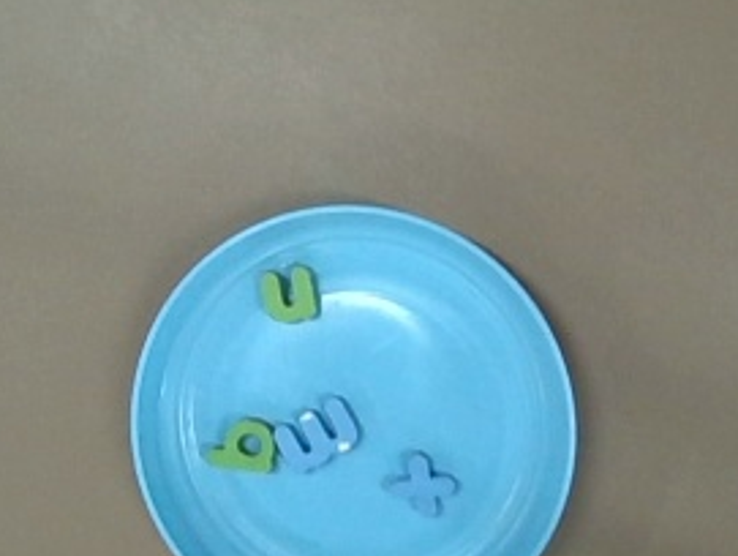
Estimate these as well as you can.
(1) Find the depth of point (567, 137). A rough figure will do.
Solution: Roughly 0.47 meters
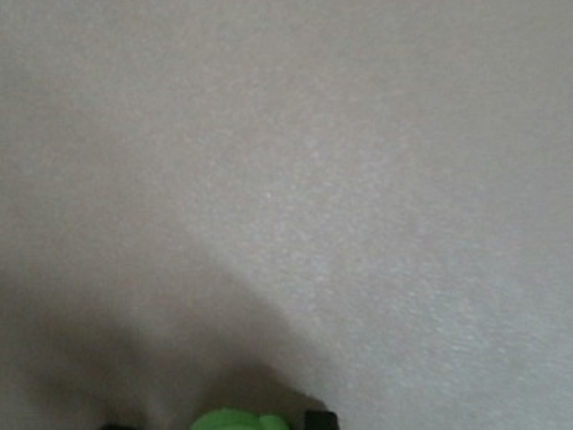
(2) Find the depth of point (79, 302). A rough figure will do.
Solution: Roughly 0.14 meters
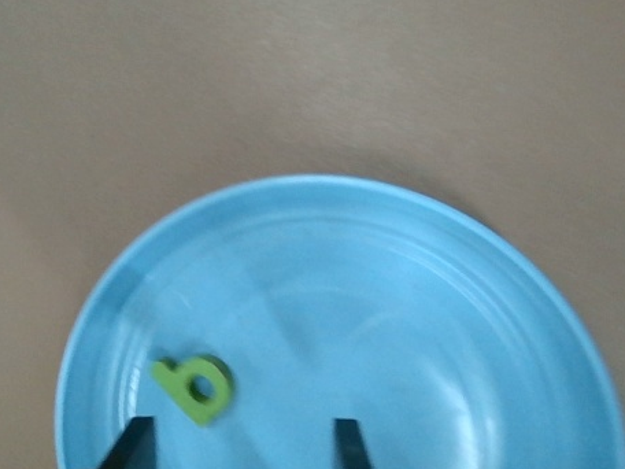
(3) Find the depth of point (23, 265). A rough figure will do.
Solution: Roughly 0.22 meters
